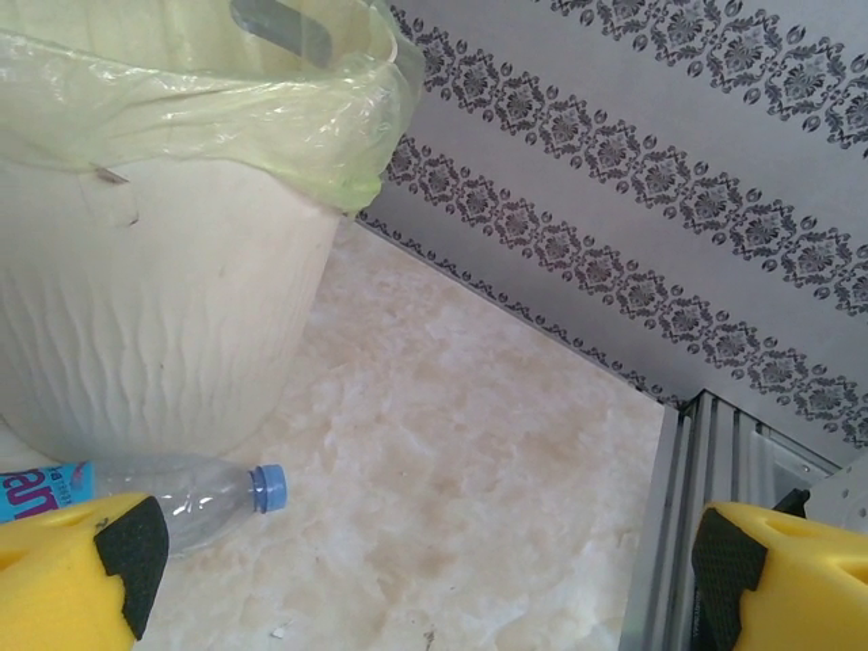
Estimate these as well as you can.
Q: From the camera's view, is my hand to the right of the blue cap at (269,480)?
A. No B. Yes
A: B.
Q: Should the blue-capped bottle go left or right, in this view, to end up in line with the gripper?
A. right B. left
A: A.
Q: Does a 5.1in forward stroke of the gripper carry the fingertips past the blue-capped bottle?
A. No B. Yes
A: A.
